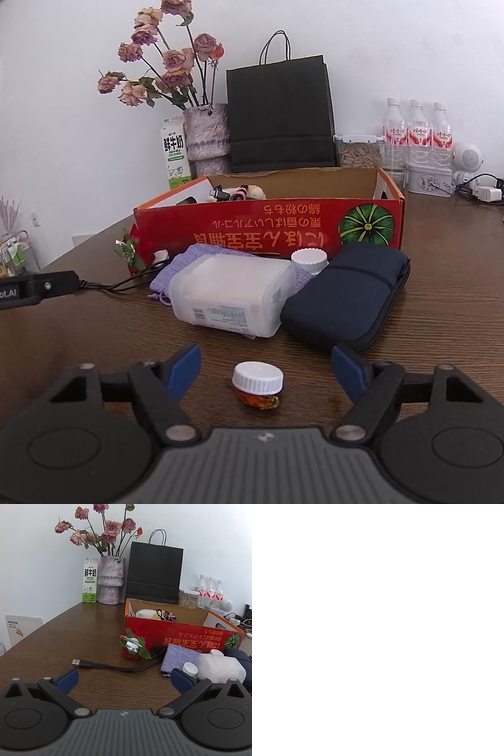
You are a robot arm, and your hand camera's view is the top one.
Depth reading at the white plastic jug at 229,294?
A) 716 mm
B) 202 mm
C) 380 mm
B
Who's farther from the camera here, the red cardboard box at 266,227 or the small white-capped jar at 259,383?
A) the red cardboard box
B) the small white-capped jar
A
Camera distance of the navy case at 347,298?
A) 109 mm
B) 197 mm
C) 359 mm
B
camera to the spot at pixel 380,224 distance pls
A) 276 mm
B) 1950 mm
C) 530 mm
D) 1017 mm
A
Checking: how far is the spot at pixel 335,154 from my camera right now?
A) 637 mm
B) 404 mm
C) 1006 mm
A
Judge whether the spot at pixel 85,253 lies more than 270 mm away from the camera.
A) No
B) Yes
B
If I'm looking through this camera, how far away is the spot at pixel 350,238?
A) 1310 mm
B) 293 mm
C) 620 mm
B
